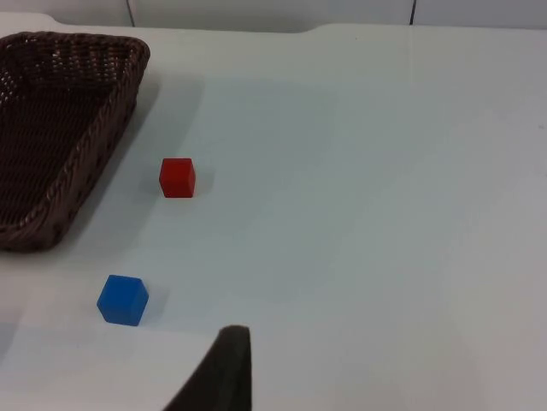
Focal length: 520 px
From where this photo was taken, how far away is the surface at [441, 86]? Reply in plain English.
It's roughly 641 mm from the lens.

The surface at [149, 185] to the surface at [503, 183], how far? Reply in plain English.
Somewhere around 364 mm.

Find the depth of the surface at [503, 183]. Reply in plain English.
533 mm from the camera.

